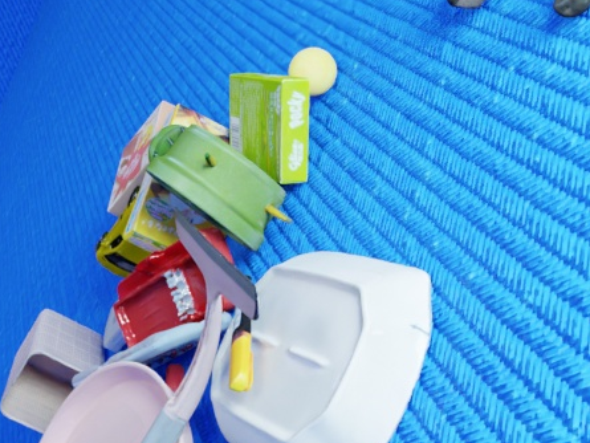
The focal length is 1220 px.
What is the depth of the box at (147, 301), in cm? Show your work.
Edges: (166, 249), (166, 378)
Real span parallel to the image plane: about 11.4 cm
Span in the image = 378 - 249 = 129 px
Distance = focal length * real span / span in the image = 1220 * 11.4 / 129 = 107.8 cm
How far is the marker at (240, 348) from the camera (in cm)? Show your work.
Edges: (243, 314), (243, 392)
Real span parallel to the image plane: about 5.6 cm
Span in the image = 392 - 314 = 78 px
Distance = focal length * real span / span in the image = 1220 * 5.6 / 78 = 87.6 cm
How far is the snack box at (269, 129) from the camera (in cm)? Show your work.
Edges: (278, 74), (278, 182)
Real span parallel to the image plane: about 9.4 cm
Span in the image = 182 - 74 = 108 px
Distance = focal length * real span / span in the image = 1220 * 9.4 / 108 = 106.2 cm
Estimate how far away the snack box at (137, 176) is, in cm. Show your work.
Edges: (192, 109), (127, 241)
Real span parallel to the image plane: about 13.7 cm
Span in the image = sqrt((192 - 127)^2 + (241 - 109)^2) = 147 px
Distance = focal length * real span / span in the image = 1220 * 13.7 / 147 = 113.7 cm
